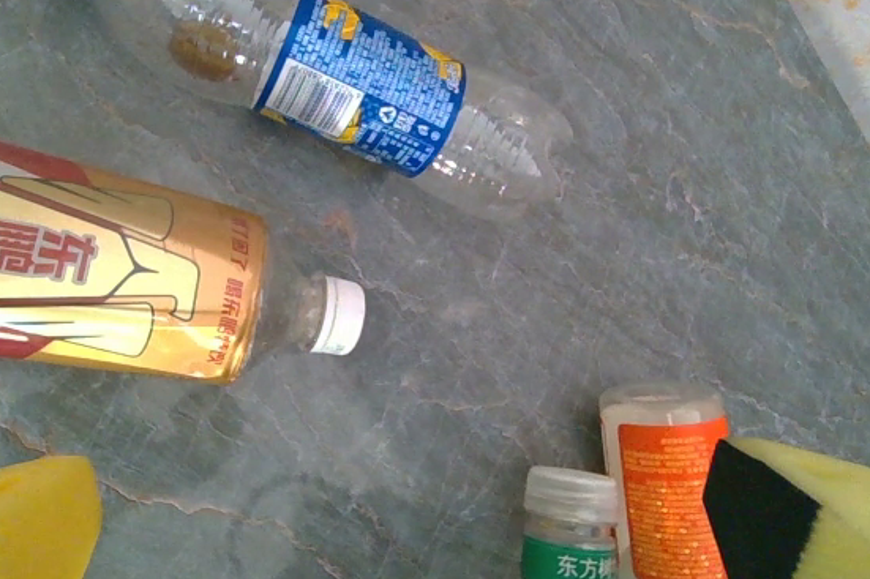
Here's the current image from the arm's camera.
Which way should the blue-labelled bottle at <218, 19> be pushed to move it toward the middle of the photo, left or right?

right

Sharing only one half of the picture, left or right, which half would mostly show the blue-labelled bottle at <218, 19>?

left

